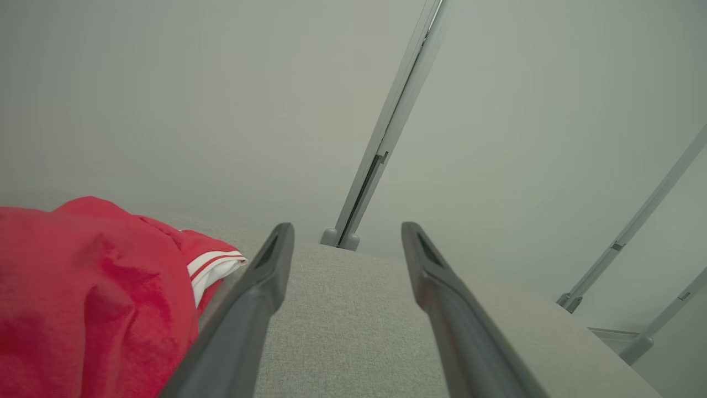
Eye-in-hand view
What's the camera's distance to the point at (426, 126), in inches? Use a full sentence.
The distance from the camera to the point at (426, 126) is 27.5 in.
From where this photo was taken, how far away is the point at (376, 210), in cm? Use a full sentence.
From the viewpoint of this photo, the point at (376, 210) is 78.3 cm away.
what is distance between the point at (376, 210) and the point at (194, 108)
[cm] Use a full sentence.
The direct distance between the point at (376, 210) and the point at (194, 108) works out to 51.2 cm.
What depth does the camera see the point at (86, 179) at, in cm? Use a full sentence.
The distance from the camera to the point at (86, 179) is 60.6 cm.
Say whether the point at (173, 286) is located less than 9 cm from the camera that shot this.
No.
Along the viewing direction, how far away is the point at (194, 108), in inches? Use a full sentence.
The distance from the camera to the point at (194, 108) is 23.0 in.
